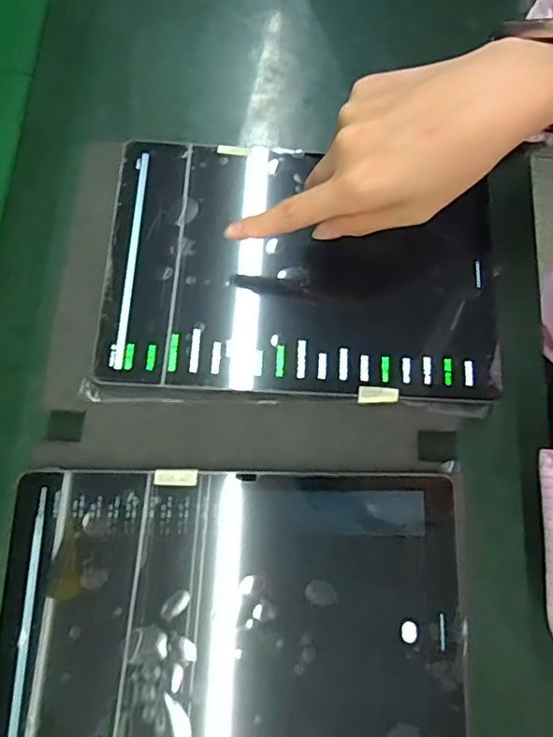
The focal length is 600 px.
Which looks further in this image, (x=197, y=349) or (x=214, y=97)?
(x=214, y=97)

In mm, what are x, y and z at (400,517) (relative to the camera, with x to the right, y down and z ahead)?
(72, 84, 365)

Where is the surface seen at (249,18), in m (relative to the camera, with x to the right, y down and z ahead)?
(-0.024, -0.297, 0.468)

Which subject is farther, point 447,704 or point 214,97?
point 214,97

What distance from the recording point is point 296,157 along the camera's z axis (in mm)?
400

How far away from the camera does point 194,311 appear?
385 millimetres

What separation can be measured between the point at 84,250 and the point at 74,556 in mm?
187

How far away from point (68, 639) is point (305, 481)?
0.498 feet

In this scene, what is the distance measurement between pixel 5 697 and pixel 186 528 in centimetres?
12.2

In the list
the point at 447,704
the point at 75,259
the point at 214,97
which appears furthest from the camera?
the point at 214,97

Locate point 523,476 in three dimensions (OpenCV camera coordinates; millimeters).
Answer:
(161, 68, 401)

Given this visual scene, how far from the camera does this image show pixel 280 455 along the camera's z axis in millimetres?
377

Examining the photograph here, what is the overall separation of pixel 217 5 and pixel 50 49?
0.144 meters

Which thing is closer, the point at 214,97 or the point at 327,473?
the point at 327,473

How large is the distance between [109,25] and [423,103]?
327 mm

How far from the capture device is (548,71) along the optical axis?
0.830ft

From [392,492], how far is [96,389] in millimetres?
190

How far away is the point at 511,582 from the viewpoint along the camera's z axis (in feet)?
1.310

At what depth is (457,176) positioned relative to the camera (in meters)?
0.272

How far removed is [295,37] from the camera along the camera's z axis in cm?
46.1

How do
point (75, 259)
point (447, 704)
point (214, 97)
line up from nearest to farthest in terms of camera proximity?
point (447, 704)
point (75, 259)
point (214, 97)

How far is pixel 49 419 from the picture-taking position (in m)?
0.385

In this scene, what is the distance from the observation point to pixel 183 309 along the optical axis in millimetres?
385
